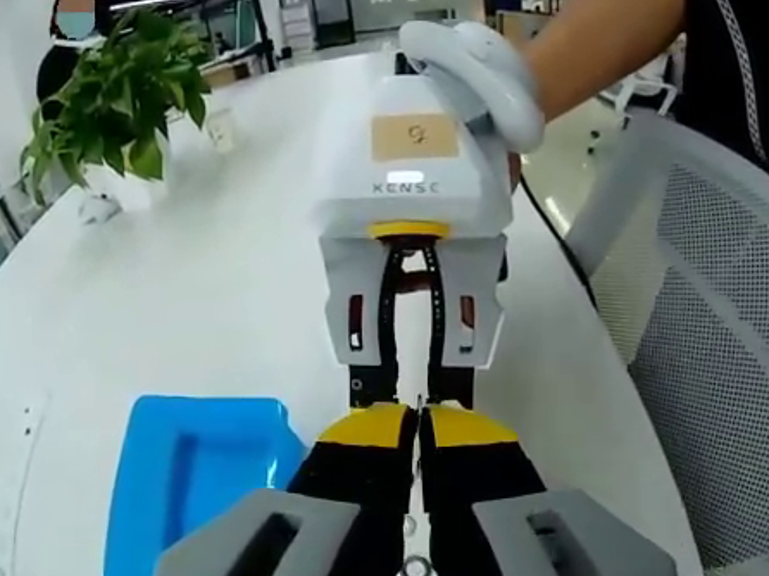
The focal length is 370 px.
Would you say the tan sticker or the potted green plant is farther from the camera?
The potted green plant, by depth.

